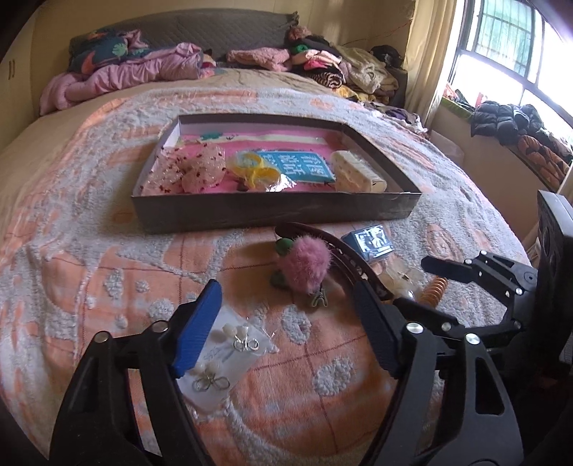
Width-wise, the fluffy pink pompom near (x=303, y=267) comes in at 30 mm.
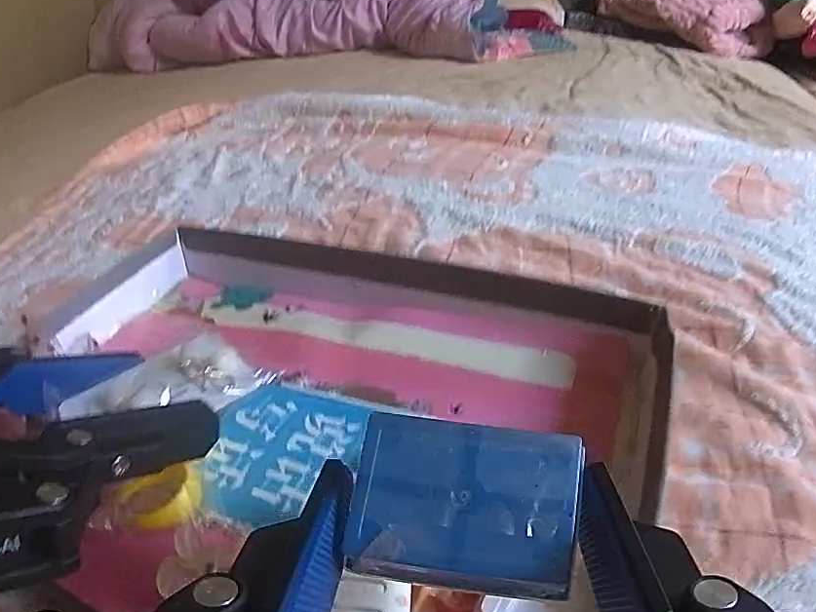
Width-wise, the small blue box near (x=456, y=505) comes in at 39 mm.
